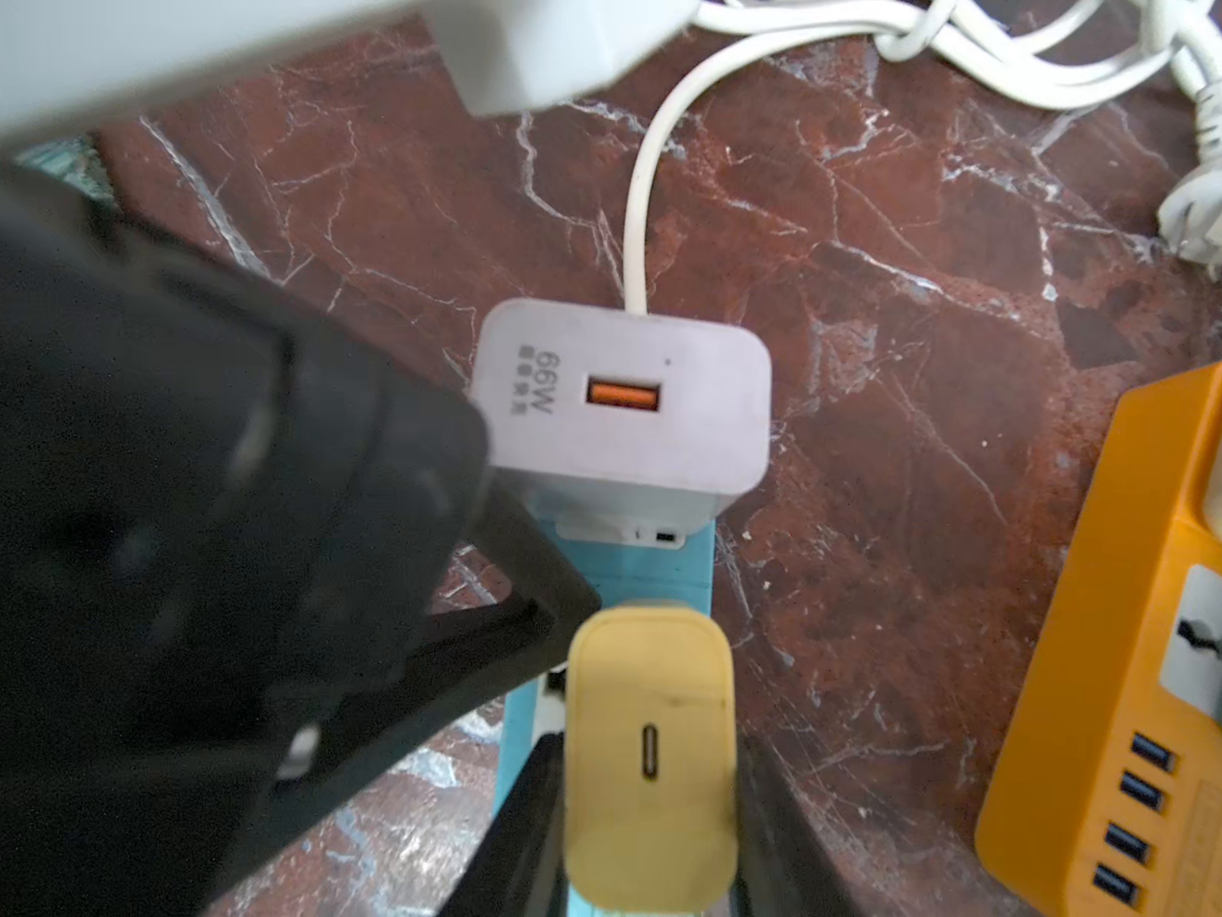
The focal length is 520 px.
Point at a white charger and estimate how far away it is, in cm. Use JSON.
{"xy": [626, 405], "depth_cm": 8.7}
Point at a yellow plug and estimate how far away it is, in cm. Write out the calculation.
Position in the image: (647, 714)
Edge pixels: (564, 757), (735, 757)
Apparent size = 735 - 564 = 171 px
Physical size ≈ 2.7 cm
Depth = focal length * physical size / apparent size = 520 * 2.7 / 171 = 8.2 cm
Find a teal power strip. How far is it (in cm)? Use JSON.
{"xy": [626, 580], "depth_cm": 12.9}
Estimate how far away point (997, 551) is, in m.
0.169
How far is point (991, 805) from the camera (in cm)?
15.0
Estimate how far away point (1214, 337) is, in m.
0.188
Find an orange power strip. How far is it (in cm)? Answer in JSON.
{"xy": [1103, 636], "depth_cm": 14.4}
